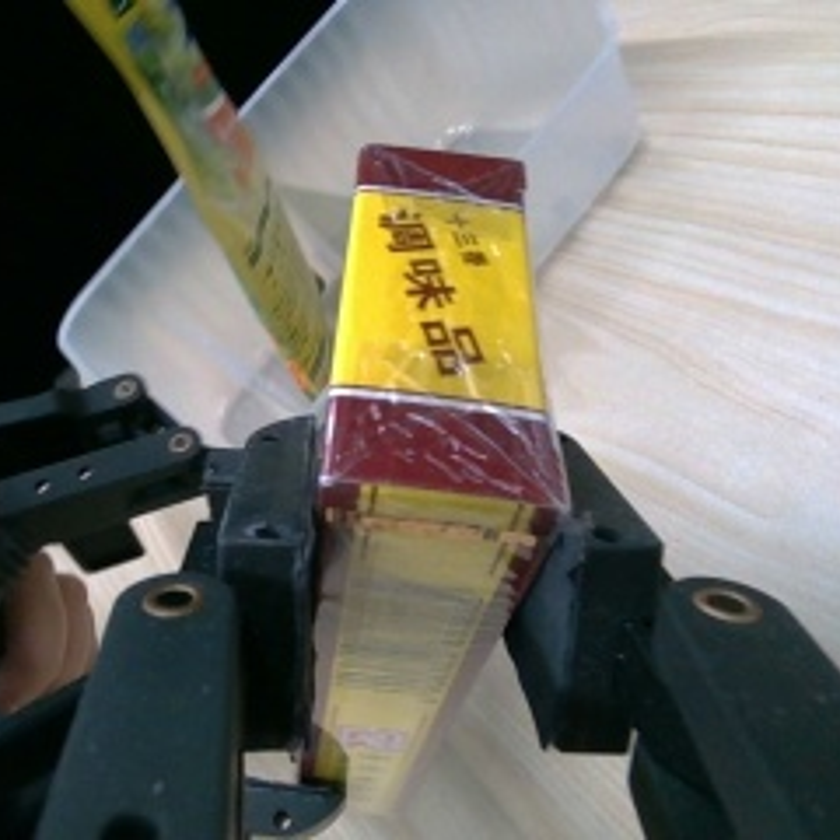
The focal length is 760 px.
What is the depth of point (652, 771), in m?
0.072
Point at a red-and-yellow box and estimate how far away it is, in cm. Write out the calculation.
Location: (446, 505)
Edge pixels: (320, 476), (564, 488)
Size in the image = sqrt((564 - 320)^2 + (488 - 476)^2) = 244 px
Real size ≈ 2.4 cm
Distance = focal length * real size / size in the image = 760 * 2.4 / 244 = 7.5 cm
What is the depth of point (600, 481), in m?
0.087
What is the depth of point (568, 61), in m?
0.314
